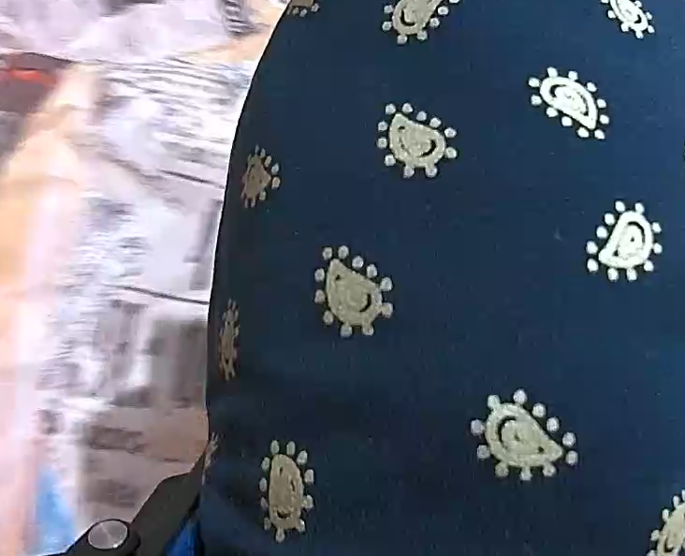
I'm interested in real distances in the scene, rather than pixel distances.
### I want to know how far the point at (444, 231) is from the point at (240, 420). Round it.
4 cm

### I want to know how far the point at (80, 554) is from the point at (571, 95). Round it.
10 cm

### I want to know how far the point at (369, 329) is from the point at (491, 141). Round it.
3 cm

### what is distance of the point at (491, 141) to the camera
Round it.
7 cm

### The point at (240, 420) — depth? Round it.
8 cm

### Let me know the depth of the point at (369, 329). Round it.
7 cm

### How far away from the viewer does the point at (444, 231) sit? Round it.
7 cm

